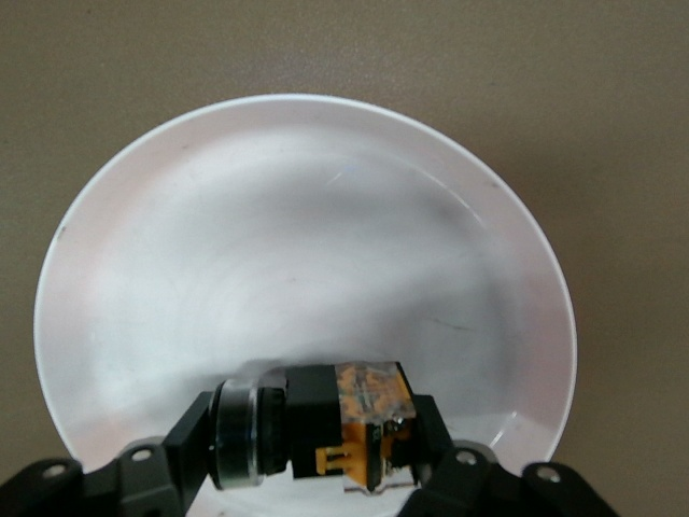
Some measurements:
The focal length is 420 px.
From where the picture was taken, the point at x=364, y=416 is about 12.8cm away.
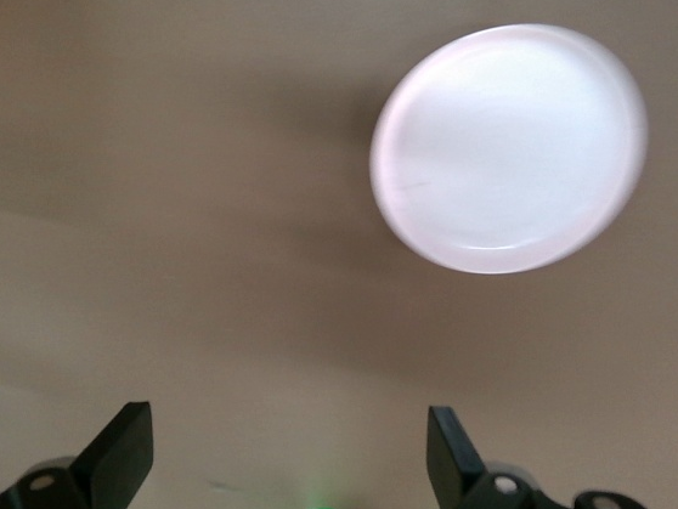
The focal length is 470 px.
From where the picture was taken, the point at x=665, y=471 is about 48.4cm away.
